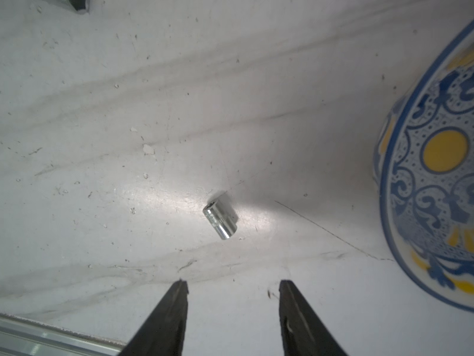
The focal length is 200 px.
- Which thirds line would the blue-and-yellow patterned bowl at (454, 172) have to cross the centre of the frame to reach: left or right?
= left
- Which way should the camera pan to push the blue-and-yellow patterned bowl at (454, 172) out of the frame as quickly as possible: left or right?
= left
